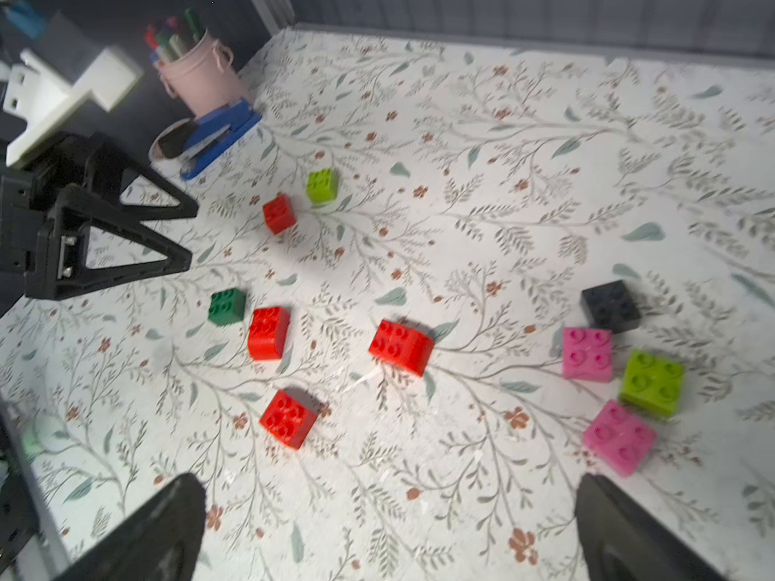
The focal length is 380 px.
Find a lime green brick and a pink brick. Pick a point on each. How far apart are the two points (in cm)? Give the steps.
Lime green brick: pixel (653, 373), depth ~ 25.8 cm
Pink brick: pixel (618, 437), depth ~ 24.7 cm
Offset across the image ~ 4.7 cm
Depth offset = 25.8 - 24.7 = 1.1 cm
Total distance = sqrt(offset across the image**2 + depth offset**2) = sqrt(4.7**2 + 1.1**2) = 4.8 cm
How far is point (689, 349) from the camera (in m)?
0.275
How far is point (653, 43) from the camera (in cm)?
42.0
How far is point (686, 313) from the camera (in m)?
0.287
